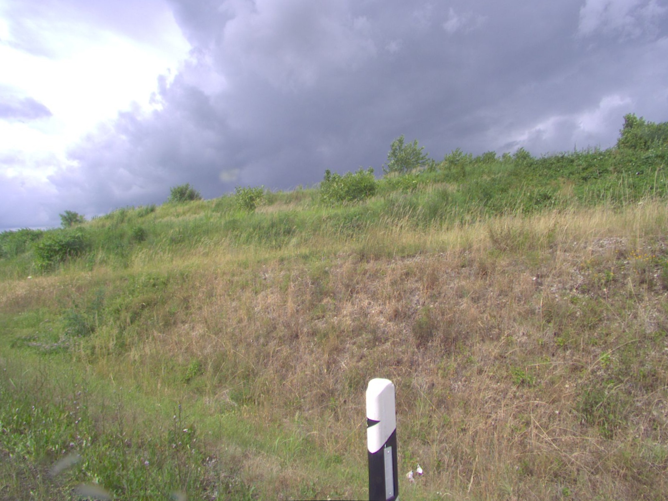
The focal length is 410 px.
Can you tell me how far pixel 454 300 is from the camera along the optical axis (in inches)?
236

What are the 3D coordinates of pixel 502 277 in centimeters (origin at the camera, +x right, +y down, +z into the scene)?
(249, 38, 609)

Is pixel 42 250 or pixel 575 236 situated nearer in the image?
pixel 575 236

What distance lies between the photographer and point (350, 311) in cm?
665

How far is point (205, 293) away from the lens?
8.82m

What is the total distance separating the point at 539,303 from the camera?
5.52 meters

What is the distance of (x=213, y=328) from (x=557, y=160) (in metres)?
19.0

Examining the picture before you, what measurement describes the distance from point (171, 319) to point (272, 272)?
7.42 ft

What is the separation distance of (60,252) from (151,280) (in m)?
16.6

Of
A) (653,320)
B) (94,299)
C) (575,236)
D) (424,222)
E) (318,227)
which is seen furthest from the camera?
(318,227)

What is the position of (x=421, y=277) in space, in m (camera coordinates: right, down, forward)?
(1.44, 0.43, 6.77)

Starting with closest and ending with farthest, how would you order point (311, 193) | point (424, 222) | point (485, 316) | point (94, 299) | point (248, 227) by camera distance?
point (485, 316), point (94, 299), point (424, 222), point (248, 227), point (311, 193)

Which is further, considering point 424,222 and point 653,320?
point 424,222

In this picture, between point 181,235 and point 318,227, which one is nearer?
point 318,227

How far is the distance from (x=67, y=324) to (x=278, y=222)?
9919mm

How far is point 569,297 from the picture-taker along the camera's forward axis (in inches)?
213

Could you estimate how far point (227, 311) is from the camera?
7905 mm

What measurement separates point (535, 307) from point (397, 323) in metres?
1.85

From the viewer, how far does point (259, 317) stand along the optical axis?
24.2ft

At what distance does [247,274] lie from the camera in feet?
29.3

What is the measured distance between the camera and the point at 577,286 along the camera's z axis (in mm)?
5524

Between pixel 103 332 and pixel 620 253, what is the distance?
9113 mm

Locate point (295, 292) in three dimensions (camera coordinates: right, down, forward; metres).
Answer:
(-0.71, 0.75, 7.56)
